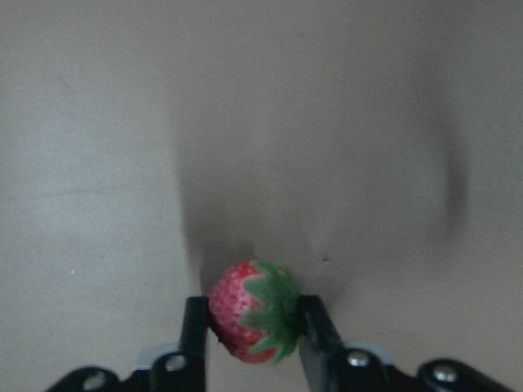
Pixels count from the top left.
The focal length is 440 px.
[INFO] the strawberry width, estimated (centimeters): 2.8
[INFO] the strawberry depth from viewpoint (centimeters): 13.8
